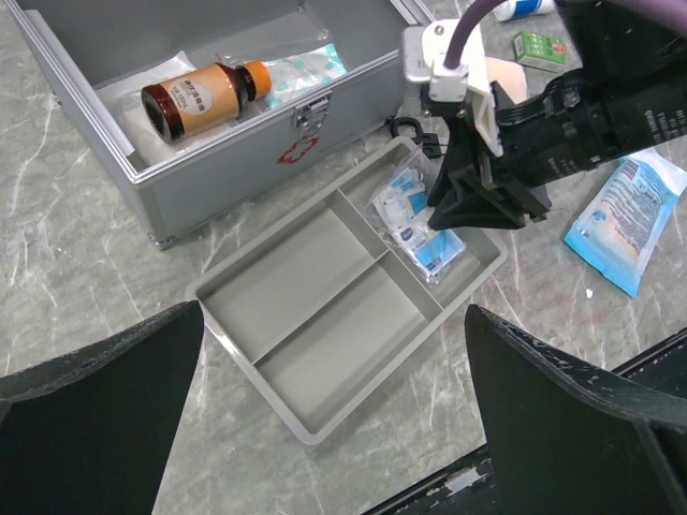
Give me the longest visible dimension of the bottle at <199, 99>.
~10.3 cm

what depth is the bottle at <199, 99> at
~34.9 cm

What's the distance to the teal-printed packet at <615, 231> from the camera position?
~47.4 cm

